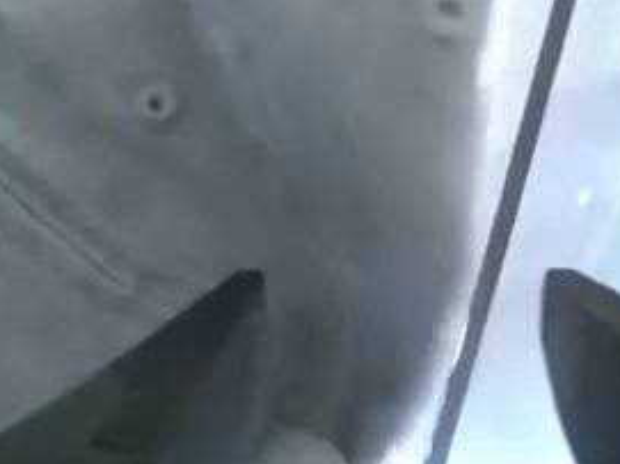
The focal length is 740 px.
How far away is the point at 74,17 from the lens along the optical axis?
0.12m

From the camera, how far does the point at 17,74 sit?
0.416 ft

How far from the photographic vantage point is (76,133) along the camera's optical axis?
0.13 m

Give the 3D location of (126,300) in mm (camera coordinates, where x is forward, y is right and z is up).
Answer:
(130, -31, -12)

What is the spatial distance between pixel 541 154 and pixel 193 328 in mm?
1743

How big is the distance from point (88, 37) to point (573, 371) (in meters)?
0.09

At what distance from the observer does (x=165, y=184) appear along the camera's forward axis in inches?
5.03

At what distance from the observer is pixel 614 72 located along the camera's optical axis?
179.0cm

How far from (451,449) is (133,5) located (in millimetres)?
1871

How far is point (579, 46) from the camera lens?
169.3cm

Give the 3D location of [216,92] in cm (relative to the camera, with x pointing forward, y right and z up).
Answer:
(12.5, -1.6, 2.4)

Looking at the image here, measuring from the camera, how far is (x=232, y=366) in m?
0.10

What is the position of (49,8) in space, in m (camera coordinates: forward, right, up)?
(0.126, -0.045, 0.038)

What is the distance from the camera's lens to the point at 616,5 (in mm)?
1721

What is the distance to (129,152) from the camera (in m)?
0.13
